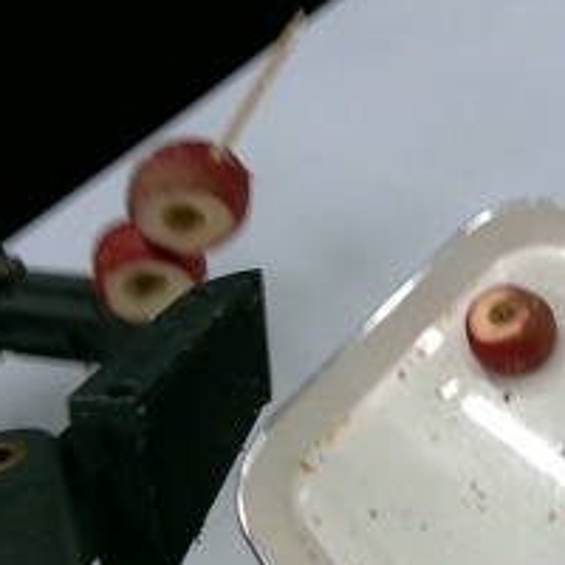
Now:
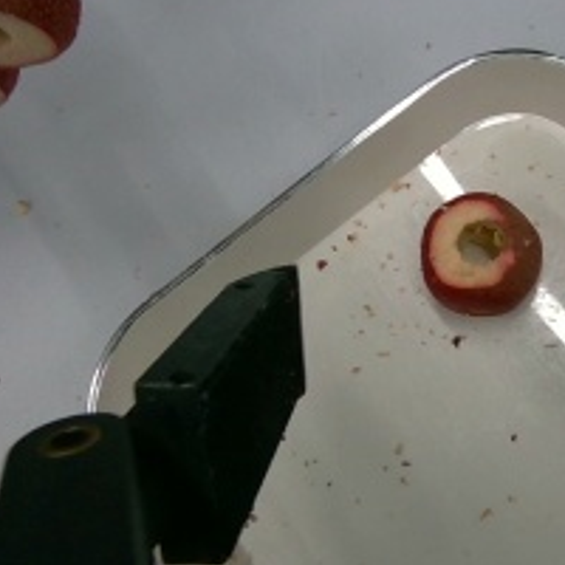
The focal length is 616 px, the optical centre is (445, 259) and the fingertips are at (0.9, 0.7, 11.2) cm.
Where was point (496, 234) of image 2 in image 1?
[513, 303]
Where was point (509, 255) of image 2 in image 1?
[525, 313]
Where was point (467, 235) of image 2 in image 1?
[494, 310]
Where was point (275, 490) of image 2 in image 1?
[380, 542]
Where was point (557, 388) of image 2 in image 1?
out of view
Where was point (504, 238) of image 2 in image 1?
[519, 304]
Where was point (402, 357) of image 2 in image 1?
[467, 420]
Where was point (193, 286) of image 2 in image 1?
[300, 412]
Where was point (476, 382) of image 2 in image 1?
[525, 422]
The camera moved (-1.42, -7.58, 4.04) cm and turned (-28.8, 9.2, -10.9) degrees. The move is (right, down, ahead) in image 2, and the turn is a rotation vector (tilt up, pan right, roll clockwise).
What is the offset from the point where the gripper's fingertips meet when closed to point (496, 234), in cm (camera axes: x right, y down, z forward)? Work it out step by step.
Match in image 1: (513, 303)
Lens distortion: small
Corrected for the turn = (513, 303) rotated by (28.8, -9.2, 10.9) degrees = (435, -19)
Shift in y = -19 - 234 = -253 px
Pixels from centre = -19 - 259 = -278 px
Depth = (focal length × move down - pixels from centre × move ahead) / shift = (616 × (-7.58) - (-278) × 4.04) / (-253) = (-4669.28 - (-1123.12)) / (-253) = -3546.16 / (-253) = 14.0 cm
Right of the camera = (x - centre x) × depth / focal length = (496 - 445) × 14.0 / 616 = 1.2 cm
Down from the camera = (y - centre y) × depth / focal length = (234 - 259) × 14.0 / 616 = -0.6 cm
From the fingertips = (right, down, depth) - fingertips = (1.2, -0.6, 14.0) - (0.9, 0.7, 11.2) = (0.3, -1.3, 2.8) cm
Between the fingers? no
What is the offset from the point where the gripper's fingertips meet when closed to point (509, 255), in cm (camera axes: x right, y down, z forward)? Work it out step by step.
Match in image 1: (525, 313)
Lens distortion: small
Corrected for the turn = (525, 313) rotated by (28.8, -9.2, 10.9) degrees = (446, -4)
Shift in y = -4 - 255 = -259 px
Pixels from centre = -4 - 259 = -263 px
Depth = (focal length × move down - pixels from centre × move ahead) / shift = (616 × (-7.58) - (-263) × 4.04) / (-259) = (-4669.28 - (-1062.52)) / (-259) = -3606.76 / (-259) = 13.9 cm
Right of the camera = (x - centre x) × depth / focal length = (509 - 445) × 13.9 / 616 = 1.4 cm
Down from the camera = (y - centre y) × depth / focal length = (255 - 259) × 13.9 / 616 = -0.1 cm
From the fingertips = (right, down, depth) - fingertips = (1.4, -0.1, 13.9) - (0.9, 0.7, 11.2) = (0.5, -0.8, 2.7) cm
Between the fingers? no
